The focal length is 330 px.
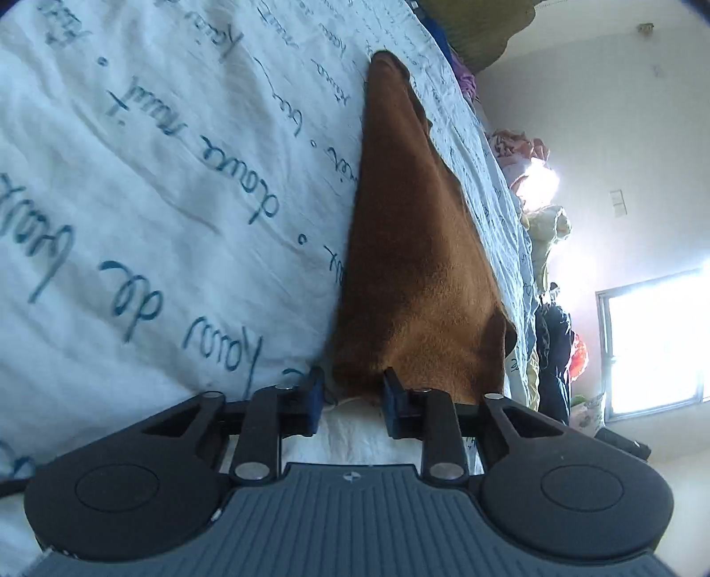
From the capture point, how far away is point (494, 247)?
53.2cm

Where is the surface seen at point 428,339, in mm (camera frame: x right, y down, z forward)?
(45, 23, 185)

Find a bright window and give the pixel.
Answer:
[652, 347]

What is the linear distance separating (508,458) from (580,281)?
7.782ft

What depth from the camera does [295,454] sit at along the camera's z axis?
0.125m

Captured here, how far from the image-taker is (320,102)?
0.606ft

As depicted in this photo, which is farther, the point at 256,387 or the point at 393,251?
the point at 393,251

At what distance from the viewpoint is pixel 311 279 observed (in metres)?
0.154

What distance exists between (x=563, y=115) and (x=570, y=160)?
1.037 ft

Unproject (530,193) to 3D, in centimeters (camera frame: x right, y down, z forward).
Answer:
(58.1, -34.0, 91.3)

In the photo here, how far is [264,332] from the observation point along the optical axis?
0.127 meters

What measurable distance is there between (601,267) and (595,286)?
0.439ft

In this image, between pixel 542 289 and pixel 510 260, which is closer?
pixel 510 260

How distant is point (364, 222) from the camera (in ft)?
0.623

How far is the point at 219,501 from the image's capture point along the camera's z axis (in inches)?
2.01

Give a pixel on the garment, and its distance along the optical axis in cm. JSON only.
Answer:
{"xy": [412, 266], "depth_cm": 17.8}

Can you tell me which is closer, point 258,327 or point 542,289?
point 258,327

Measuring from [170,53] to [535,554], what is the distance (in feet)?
0.637

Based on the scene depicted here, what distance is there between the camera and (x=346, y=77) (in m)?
0.221
